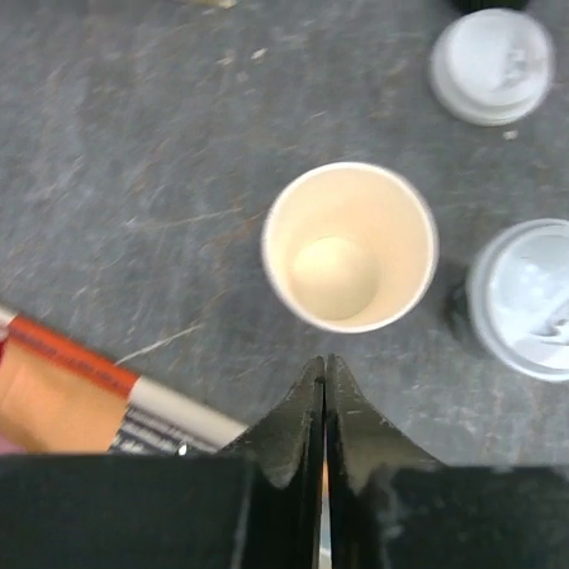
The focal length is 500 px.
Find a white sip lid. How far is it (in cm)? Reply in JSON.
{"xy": [493, 57], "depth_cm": 36.9}
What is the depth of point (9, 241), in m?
0.350
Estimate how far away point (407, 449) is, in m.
0.082
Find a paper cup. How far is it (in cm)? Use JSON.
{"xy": [350, 237], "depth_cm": 35.7}
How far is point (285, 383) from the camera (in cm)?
35.3
